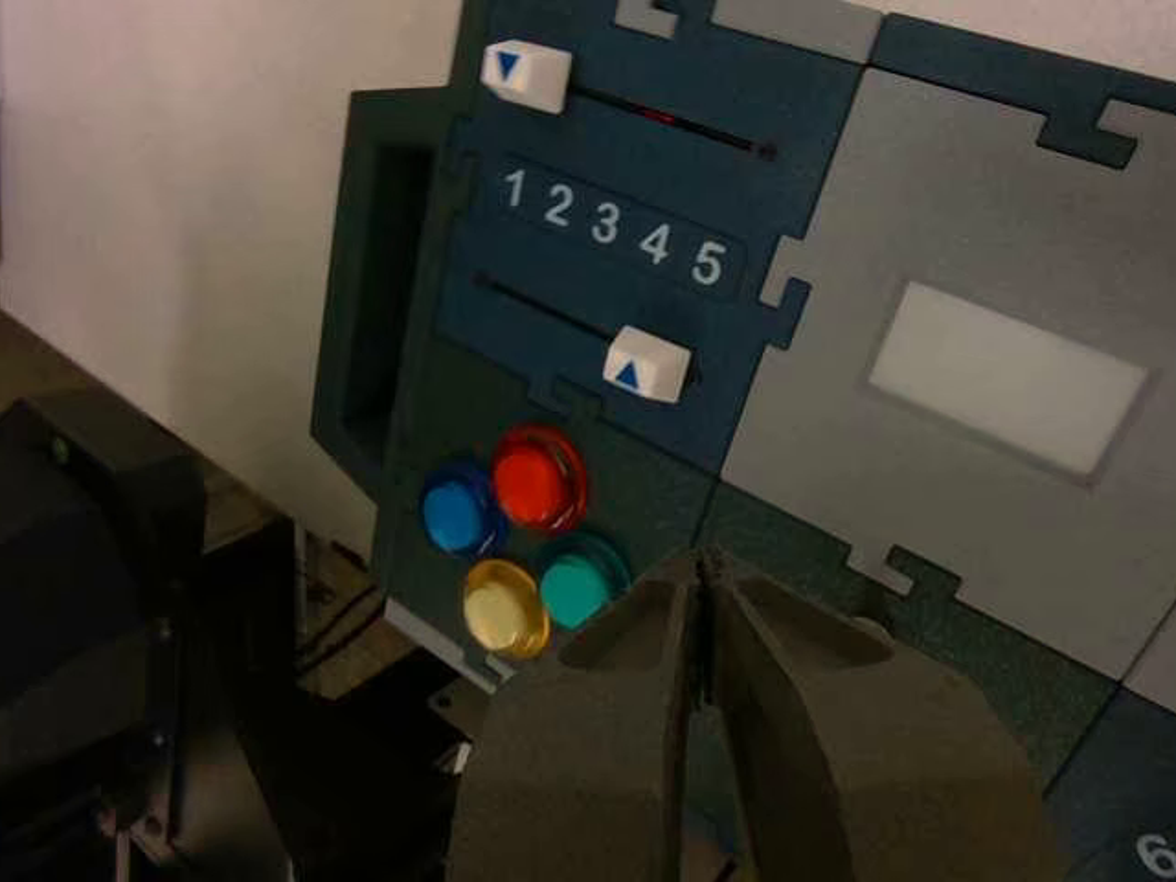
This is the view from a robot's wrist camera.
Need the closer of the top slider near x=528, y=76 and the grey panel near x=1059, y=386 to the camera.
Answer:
grey panel
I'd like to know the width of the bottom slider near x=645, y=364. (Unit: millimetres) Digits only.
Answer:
20
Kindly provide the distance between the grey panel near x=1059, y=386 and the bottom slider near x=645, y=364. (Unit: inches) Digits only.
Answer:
3.4
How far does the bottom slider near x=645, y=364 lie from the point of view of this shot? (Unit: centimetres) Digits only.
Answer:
18.3
